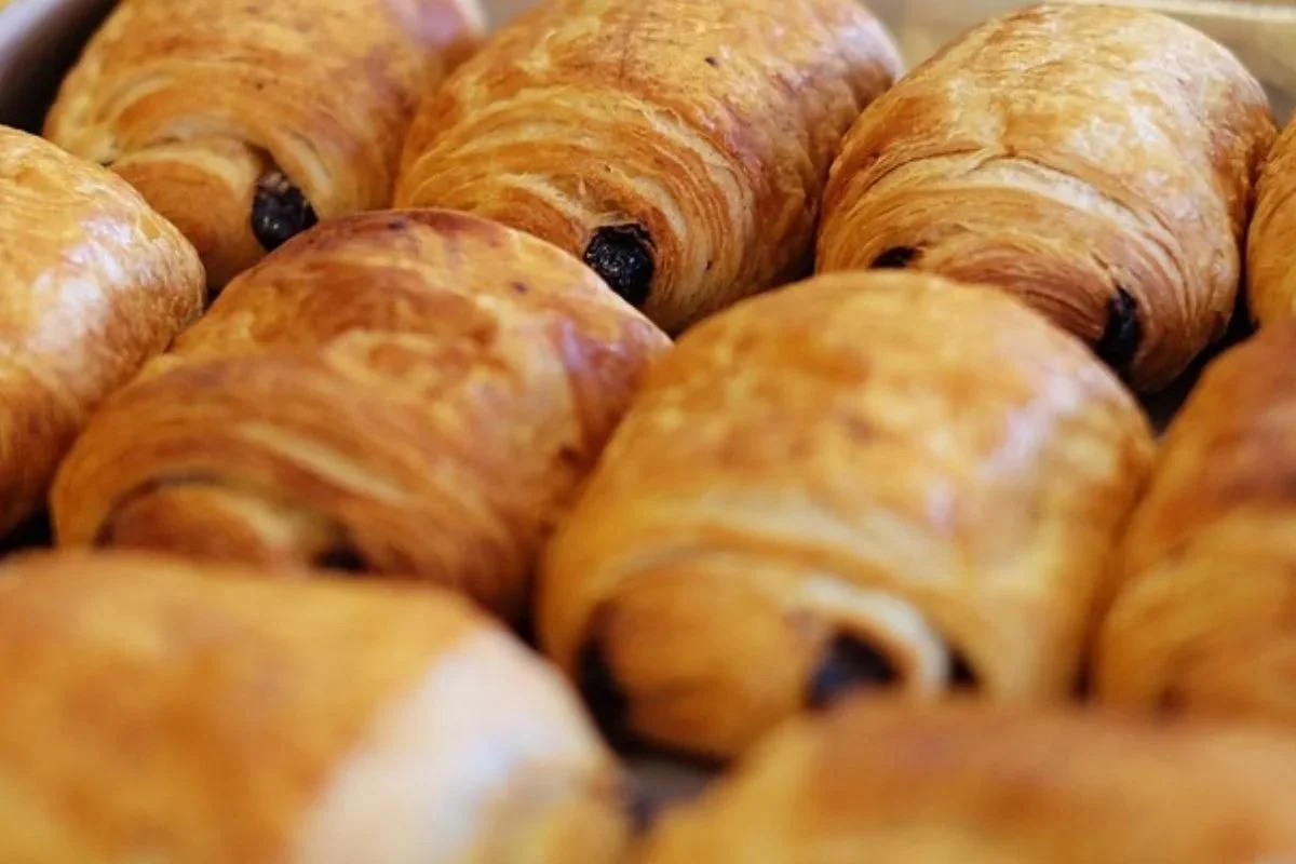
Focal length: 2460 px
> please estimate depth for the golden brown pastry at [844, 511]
333 mm.
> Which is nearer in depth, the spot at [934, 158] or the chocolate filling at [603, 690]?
The chocolate filling at [603, 690].
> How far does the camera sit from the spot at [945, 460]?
340 mm.
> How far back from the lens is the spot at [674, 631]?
337 mm.
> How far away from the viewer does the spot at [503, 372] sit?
378 mm.
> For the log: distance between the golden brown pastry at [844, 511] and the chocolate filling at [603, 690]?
45 mm.
